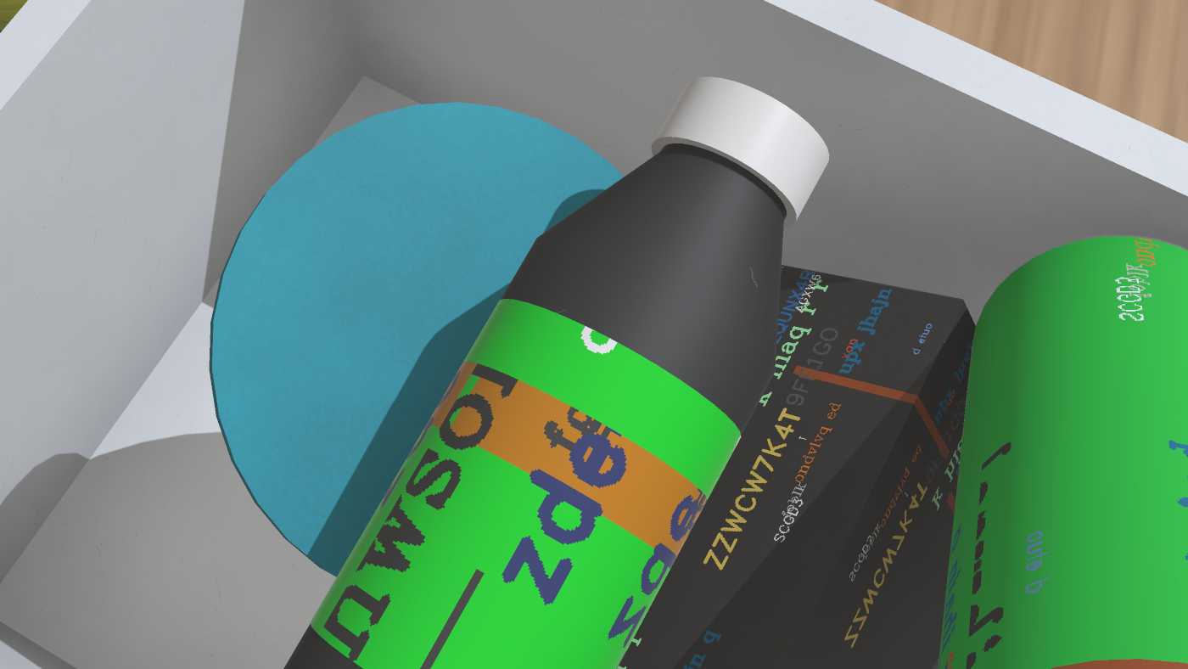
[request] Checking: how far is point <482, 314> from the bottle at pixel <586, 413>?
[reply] 2.1 inches
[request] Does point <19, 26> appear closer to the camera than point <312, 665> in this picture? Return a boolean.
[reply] false
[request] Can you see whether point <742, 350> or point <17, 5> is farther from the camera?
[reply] point <17, 5>
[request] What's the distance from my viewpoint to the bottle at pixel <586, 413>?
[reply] 7.9 inches
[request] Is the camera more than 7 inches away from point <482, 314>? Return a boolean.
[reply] true
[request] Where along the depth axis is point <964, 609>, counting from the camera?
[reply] 6.9 inches
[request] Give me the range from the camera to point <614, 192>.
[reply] 8.7 inches
